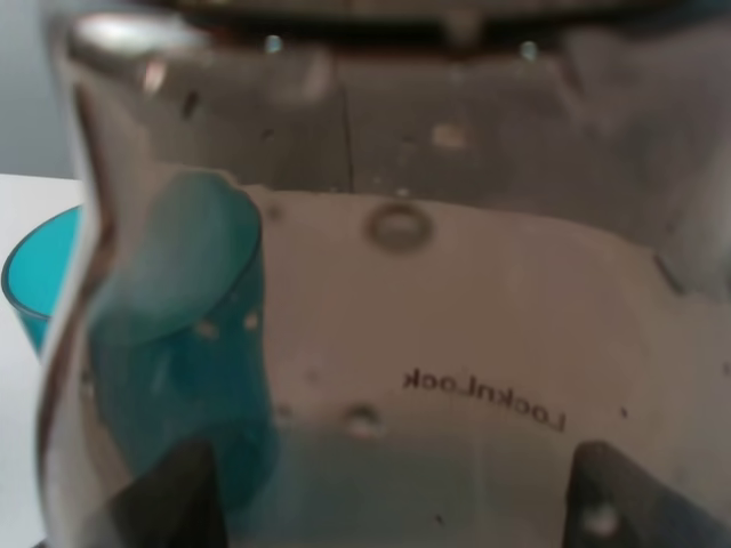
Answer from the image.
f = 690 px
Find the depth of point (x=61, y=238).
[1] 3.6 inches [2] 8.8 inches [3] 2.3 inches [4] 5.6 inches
[2]
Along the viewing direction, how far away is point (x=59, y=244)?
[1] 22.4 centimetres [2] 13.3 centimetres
[1]
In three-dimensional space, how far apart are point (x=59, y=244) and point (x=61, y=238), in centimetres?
0.2 centimetres
